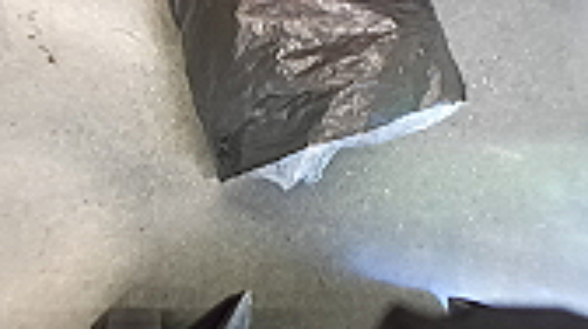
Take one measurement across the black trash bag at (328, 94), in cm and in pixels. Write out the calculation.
Real span ~ 26.2 cm
Endpoints: (194, 94), (463, 94)
Span in pixels = 463 - 194 = 269 px
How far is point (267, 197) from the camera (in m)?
0.460
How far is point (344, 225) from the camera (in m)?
0.521
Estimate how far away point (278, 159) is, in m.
0.273
